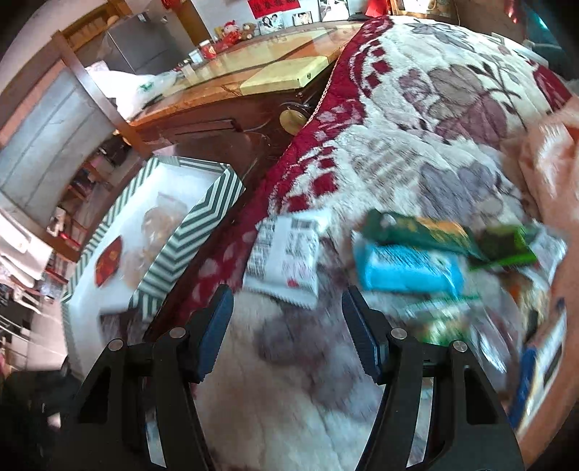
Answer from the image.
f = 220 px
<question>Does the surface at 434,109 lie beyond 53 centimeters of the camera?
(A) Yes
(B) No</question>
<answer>B</answer>
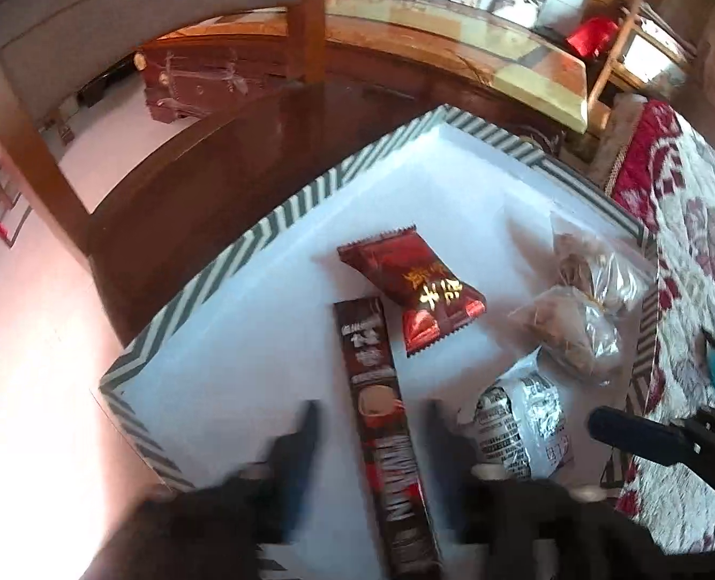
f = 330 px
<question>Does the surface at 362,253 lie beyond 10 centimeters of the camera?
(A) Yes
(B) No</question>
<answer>A</answer>
